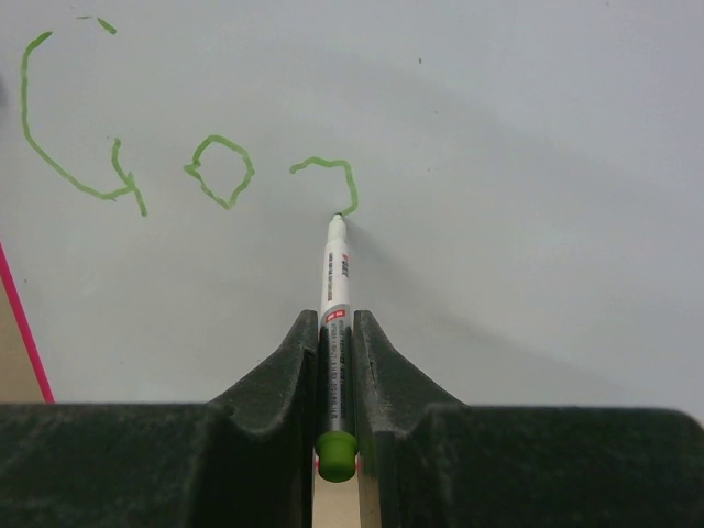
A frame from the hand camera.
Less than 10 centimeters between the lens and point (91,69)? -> Nope.
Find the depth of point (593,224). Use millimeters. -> 221 millimeters.
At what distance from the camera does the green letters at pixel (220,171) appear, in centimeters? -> 21.4 centimeters.
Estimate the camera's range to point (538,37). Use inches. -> 7.3 inches.
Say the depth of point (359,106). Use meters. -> 0.200 meters.
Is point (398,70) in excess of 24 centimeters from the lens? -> Nope.
